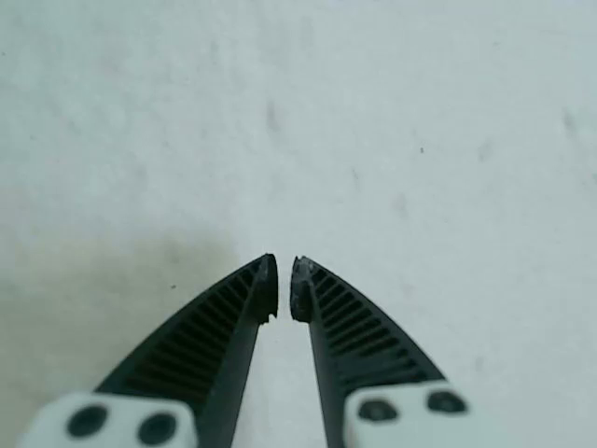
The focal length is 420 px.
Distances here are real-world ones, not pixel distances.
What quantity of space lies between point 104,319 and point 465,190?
6.08 inches

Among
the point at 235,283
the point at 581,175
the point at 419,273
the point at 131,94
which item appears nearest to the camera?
the point at 235,283

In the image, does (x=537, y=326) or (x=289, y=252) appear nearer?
(x=289, y=252)

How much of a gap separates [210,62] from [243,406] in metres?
0.123

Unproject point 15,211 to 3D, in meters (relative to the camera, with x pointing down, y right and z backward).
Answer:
(-0.002, -0.084, -0.129)

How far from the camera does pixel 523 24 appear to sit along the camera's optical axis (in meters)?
0.216

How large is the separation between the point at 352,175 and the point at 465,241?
6.1 centimetres

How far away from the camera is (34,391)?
124 millimetres

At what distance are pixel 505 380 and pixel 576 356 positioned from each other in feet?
0.149

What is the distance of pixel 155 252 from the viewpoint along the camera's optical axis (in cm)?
14.1

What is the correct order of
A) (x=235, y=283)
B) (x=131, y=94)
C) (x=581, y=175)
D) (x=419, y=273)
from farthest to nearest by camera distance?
(x=581, y=175), (x=419, y=273), (x=131, y=94), (x=235, y=283)

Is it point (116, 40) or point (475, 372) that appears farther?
point (475, 372)

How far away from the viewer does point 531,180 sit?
0.205 m

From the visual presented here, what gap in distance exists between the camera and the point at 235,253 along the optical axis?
15.1 cm

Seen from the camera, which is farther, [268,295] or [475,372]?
[475,372]

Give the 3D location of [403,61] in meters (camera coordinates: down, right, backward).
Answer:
(-0.069, 0.049, -0.187)

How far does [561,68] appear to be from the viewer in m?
0.222

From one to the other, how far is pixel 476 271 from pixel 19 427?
0.580 ft

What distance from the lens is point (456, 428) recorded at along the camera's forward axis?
7.2 centimetres

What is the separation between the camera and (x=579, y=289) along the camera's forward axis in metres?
0.208

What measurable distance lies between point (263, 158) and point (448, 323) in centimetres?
10.3

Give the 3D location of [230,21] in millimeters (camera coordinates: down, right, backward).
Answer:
(-74, -23, -160)

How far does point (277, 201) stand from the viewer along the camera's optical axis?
159 mm
